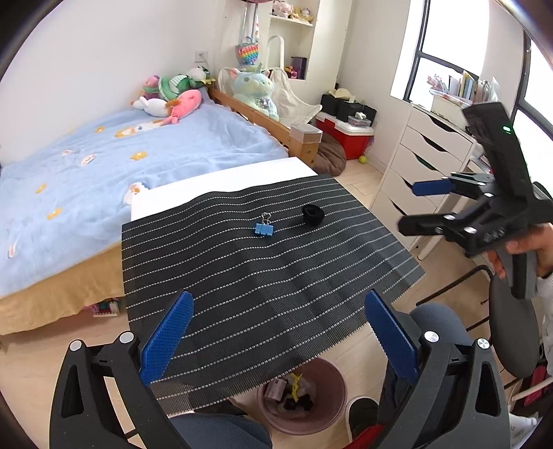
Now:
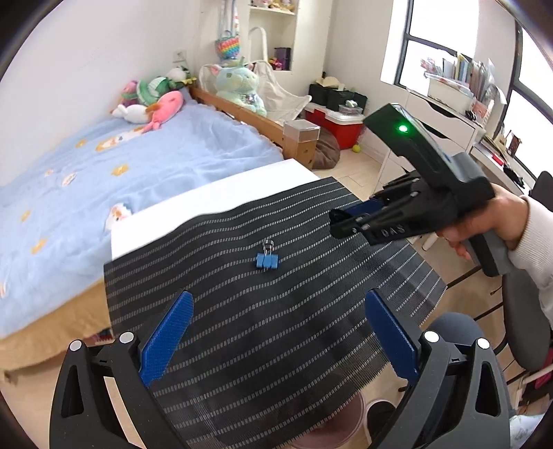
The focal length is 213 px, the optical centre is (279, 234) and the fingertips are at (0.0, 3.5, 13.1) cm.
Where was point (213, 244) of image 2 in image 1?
[221, 214]
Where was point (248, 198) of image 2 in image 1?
[254, 183]
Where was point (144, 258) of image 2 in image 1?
[160, 222]
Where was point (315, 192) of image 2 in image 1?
[313, 184]
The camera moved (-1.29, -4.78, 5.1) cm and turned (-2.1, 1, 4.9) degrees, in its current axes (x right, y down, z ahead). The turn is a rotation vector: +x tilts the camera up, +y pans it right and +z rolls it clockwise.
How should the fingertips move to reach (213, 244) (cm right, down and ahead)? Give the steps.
Match in image 1: (221, 214)
Lens distortion: small
Corrected for the turn = (221, 214) rotated by (2.1, -1, -4.9) degrees = (215, 211)
Parallax in y = 211 - 244 = -33 px
Pixels from centre = 211 - 234 = -23 px
Depth = (focal length * move down - pixels from centre * move ahead) / parallax = (213 * (-4.78) - (-23) * 5.1) / (-33) = (-1018.14 - (-117.3)) / (-33) = -900.84 / (-33) = 27.3 cm
Right of the camera ≈ -8.7 cm
Down from the camera ≈ 1.4 cm
From the fingertips = (right, down, depth) - fingertips = (-8.7, 1.4, 27.3) - (0.0, 3.5, 13.1) = (-8.7, -2.1, 14.2) cm
Is that point where the fingertips would close? no
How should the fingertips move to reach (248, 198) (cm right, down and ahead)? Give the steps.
Match in image 1: (254, 183)
Lens distortion: small
Corrected for the turn = (254, 183) rotated by (2.1, -1, -4.9) degrees = (245, 177)
Parallax in y = 177 - 198 = -21 px
Pixels from centre = 177 - 234 = -57 px
Depth = (focal length * move down - pixels from centre * move ahead) / parallax = (213 * (-4.78) - (-57) * 5.1) / (-21) = (-1018.14 - (-290.7)) / (-21) = -727.44 / (-21) = 34.6 cm
Right of the camera = (x - centre x) * depth / focal length = (248 - 279) * 34.6 / 213 = -5.0 cm
Down from the camera = (y - centre y) * depth / focal length = (198 - 234) * 34.6 / 213 = -5.8 cm
From the fingertips = (right, down, depth) - fingertips = (-5.0, -5.8, 34.6) - (0.0, 3.5, 13.1) = (-5.0, -9.3, 21.5) cm
Is that point where the fingertips would close? no
